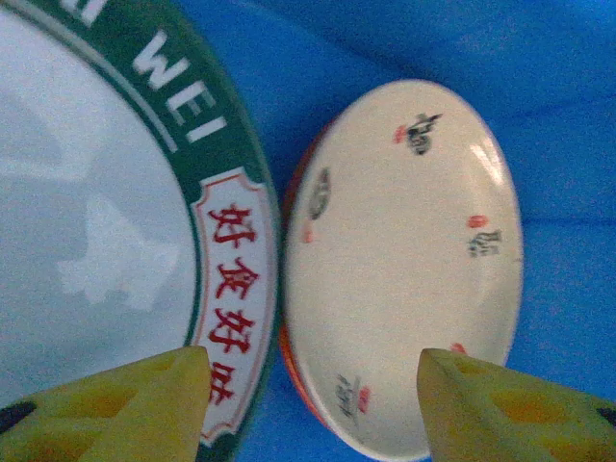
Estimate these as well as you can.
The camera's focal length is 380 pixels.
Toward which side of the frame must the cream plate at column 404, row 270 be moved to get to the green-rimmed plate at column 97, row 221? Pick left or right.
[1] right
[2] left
2
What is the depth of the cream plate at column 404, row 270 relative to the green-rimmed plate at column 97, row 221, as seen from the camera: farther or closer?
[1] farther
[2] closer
1
